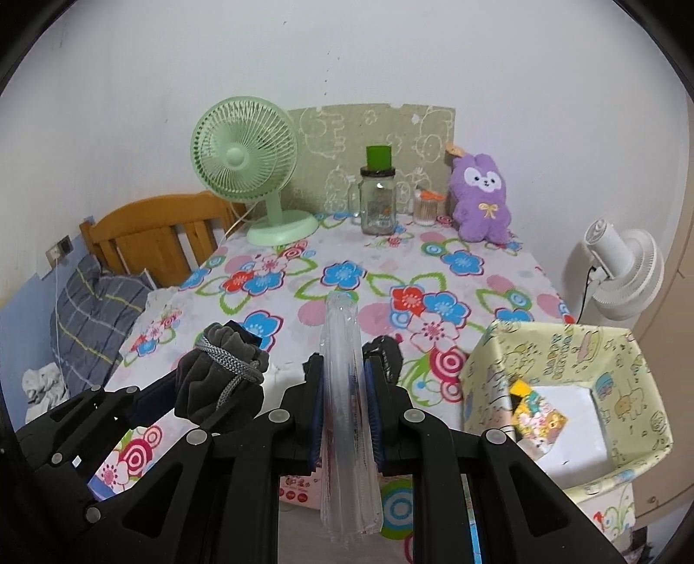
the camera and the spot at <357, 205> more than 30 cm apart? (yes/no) yes
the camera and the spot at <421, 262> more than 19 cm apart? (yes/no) yes
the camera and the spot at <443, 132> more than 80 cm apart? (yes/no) no
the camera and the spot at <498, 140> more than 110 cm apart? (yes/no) no
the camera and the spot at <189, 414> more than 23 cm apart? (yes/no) no
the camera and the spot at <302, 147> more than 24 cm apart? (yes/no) yes
